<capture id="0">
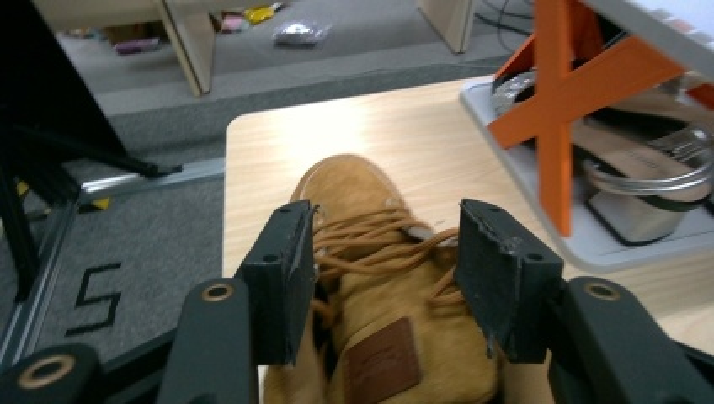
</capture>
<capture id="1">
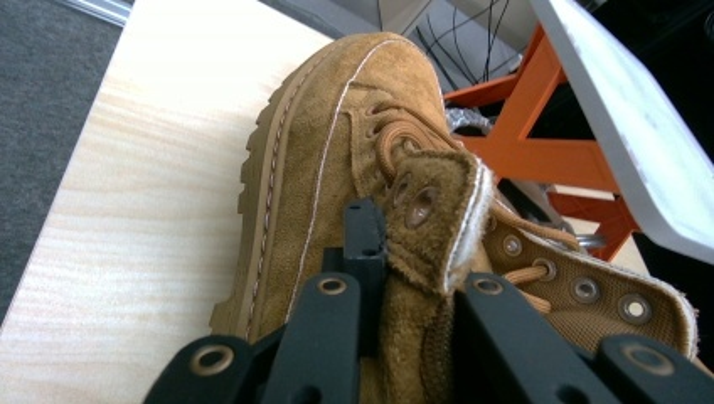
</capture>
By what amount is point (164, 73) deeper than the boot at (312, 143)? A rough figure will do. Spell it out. eleven centimetres
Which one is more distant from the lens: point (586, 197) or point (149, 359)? point (586, 197)
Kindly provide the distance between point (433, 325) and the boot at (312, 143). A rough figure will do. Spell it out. ten centimetres
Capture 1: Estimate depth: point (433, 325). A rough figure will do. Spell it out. seven centimetres
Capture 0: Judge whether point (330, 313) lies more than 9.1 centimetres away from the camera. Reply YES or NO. YES
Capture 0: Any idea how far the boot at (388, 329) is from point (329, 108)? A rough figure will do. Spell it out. thirty-three centimetres
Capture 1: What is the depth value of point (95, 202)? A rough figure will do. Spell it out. twenty centimetres
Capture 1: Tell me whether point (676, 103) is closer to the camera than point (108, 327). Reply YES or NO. NO
